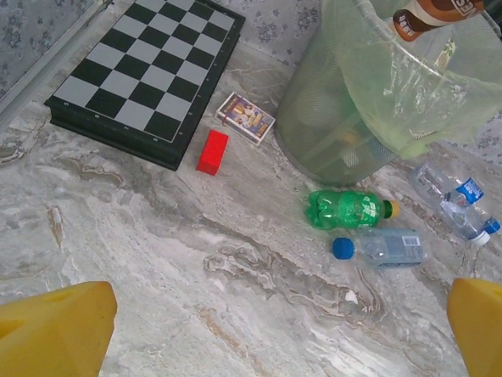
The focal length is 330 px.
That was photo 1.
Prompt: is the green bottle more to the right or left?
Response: Right

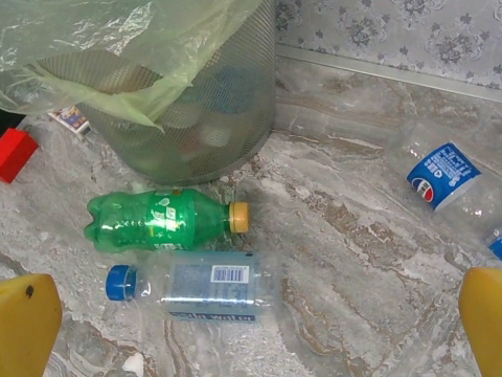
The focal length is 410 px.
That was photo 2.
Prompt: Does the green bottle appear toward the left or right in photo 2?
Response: Left

